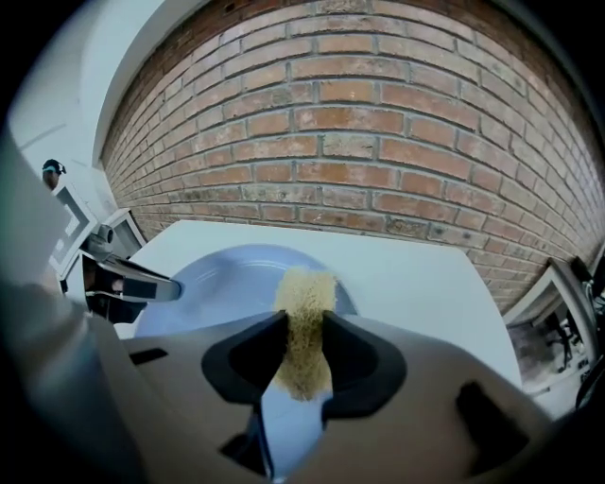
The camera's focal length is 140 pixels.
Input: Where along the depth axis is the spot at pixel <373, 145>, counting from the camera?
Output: The depth is 0.251 meters.
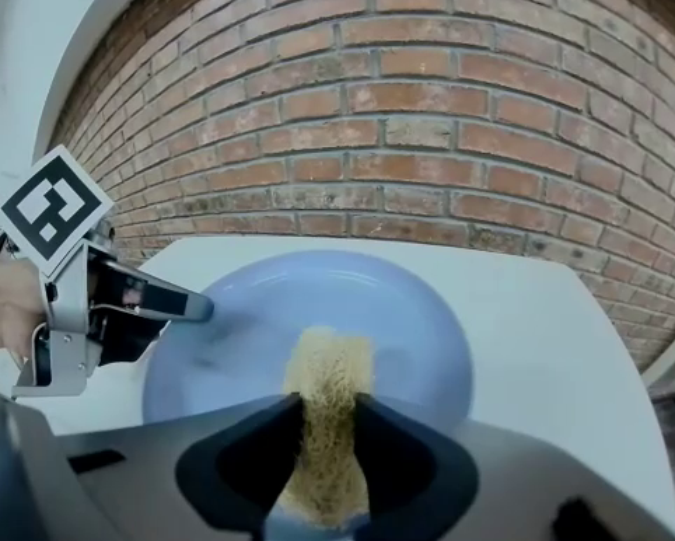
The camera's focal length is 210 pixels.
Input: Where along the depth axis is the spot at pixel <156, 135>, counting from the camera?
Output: The depth is 0.433 meters.
